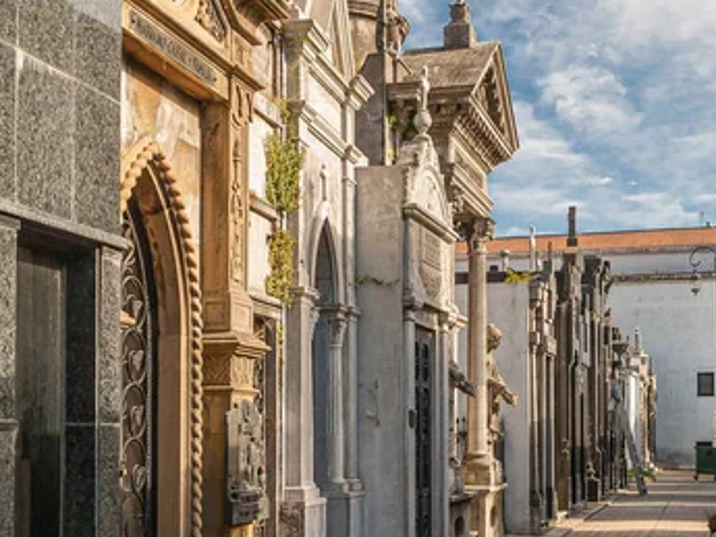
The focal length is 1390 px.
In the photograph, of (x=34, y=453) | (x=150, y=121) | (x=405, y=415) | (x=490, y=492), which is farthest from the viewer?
(x=490, y=492)

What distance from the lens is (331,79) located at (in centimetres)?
1268

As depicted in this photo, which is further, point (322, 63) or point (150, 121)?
point (322, 63)

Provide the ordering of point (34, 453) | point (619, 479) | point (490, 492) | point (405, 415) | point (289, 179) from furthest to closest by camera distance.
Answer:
point (619, 479), point (490, 492), point (405, 415), point (289, 179), point (34, 453)

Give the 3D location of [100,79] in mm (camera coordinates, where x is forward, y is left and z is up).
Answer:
(5494, 1019, 749)

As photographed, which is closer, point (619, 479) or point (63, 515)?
point (63, 515)

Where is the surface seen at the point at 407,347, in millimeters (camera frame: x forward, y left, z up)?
(13603, -483, -768)

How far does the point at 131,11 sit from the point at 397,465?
693cm

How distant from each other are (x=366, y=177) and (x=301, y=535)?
156 inches

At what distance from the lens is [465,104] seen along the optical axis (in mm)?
17603

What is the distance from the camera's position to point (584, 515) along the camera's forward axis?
32022 millimetres

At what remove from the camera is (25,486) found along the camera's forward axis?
546cm

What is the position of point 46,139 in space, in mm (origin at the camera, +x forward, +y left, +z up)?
(5024, 1131, 468)

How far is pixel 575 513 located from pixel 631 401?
78.6 ft

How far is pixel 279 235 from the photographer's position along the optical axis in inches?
432

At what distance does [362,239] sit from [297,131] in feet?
7.81

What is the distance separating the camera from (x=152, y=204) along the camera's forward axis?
8.36 m

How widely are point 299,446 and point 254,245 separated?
6.74ft

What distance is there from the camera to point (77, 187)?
5294 mm

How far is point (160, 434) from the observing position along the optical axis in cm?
854

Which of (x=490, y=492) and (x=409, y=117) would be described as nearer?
(x=409, y=117)

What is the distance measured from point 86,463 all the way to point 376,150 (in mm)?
8970

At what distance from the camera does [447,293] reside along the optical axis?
1609cm
